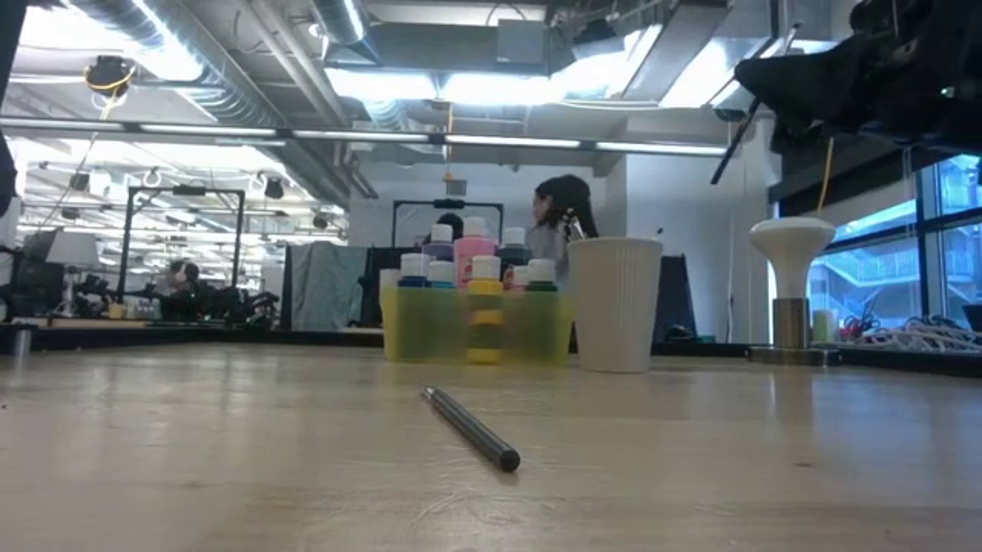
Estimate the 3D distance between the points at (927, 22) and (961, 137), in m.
0.122
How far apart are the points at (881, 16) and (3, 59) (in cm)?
68.3
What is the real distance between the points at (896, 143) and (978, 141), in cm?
4.7
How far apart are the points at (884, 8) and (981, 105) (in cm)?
9.7
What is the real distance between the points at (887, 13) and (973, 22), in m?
0.068
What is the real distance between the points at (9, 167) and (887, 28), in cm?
69.0
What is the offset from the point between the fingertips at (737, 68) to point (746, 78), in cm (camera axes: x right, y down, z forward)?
0.6, 1.0, -0.3
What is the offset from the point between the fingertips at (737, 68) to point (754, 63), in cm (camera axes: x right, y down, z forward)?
0.9, 0.0, -0.9
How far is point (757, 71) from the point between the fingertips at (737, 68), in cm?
1.6
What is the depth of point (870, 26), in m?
0.390
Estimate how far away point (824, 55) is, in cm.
36.7
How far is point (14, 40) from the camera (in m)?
0.405
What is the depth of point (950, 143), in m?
0.373
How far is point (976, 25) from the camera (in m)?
0.373
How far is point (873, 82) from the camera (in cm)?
35.5
